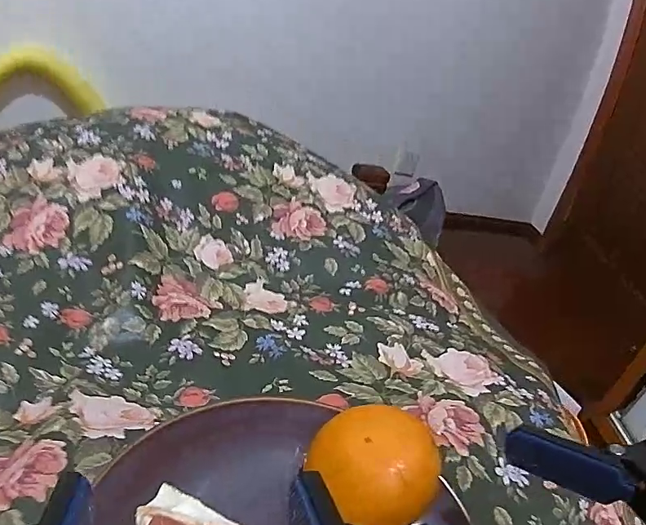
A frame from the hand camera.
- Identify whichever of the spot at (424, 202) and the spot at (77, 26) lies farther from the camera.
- the spot at (424, 202)
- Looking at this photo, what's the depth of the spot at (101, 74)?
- 116 centimeters
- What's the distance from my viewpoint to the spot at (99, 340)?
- 33 centimeters
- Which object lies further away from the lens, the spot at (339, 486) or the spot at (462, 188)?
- the spot at (462, 188)
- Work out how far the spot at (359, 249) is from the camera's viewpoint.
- 50 centimeters
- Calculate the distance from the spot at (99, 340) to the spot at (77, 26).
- 107 centimeters
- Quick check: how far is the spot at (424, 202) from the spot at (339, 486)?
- 141 centimeters
